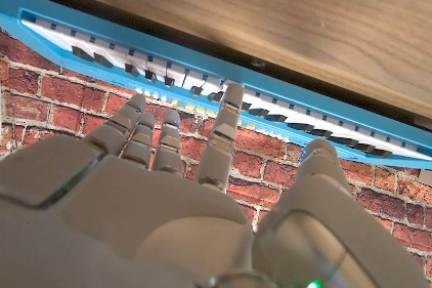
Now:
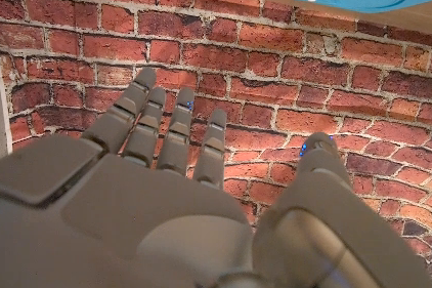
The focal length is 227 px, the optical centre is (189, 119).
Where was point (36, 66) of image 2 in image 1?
[34, 135]
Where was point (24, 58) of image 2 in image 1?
[24, 128]
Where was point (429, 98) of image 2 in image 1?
[400, 219]
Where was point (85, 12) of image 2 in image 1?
[93, 96]
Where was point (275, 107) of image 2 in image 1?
[257, 208]
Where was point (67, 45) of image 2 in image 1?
[68, 121]
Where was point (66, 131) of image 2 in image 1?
hidden
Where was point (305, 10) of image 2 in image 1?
hidden
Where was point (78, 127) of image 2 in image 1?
hidden
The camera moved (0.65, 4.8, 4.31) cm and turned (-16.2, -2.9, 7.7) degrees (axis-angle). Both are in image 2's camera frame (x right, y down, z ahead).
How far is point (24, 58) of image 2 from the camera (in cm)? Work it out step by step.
Same point in image 1: (24, 128)
Lens distortion: small, but non-square pixels can throw off triangulation
Estimated depth ≈ 61.3 cm
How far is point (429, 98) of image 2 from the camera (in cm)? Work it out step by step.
Same point in image 1: (400, 219)
Lens distortion: small, but non-square pixels can throw off triangulation
Estimated depth ≈ 69.3 cm
